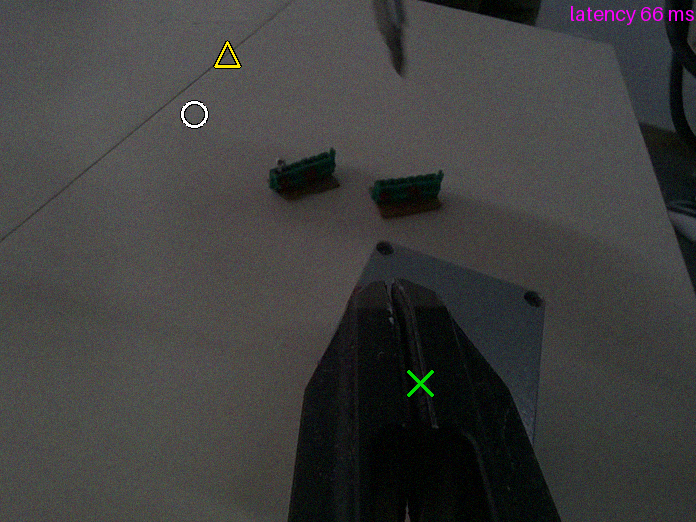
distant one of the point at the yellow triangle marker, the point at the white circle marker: The point at the yellow triangle marker.
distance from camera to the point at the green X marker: 6.2 centimeters.
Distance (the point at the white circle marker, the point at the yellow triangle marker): 10.0 centimeters.
